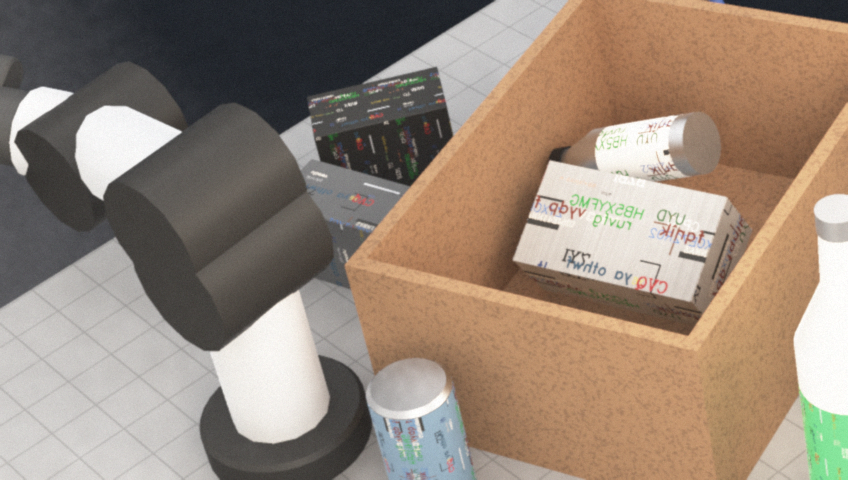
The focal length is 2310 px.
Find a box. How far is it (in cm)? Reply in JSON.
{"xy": [383, 125], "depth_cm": 206.9}
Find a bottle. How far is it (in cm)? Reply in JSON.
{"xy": [649, 148], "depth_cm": 189.5}
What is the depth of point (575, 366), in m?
1.709
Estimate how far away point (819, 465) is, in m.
1.632
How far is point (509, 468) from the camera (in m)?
1.816
